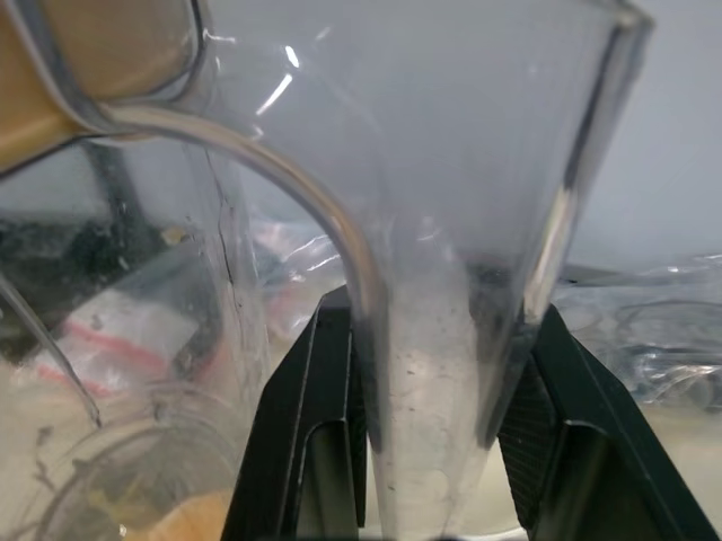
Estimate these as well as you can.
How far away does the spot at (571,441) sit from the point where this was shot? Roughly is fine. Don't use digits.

Six centimetres

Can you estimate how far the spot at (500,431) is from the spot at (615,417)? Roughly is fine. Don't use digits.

Two centimetres

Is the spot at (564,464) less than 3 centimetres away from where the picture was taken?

No

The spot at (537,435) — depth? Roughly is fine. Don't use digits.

Six centimetres

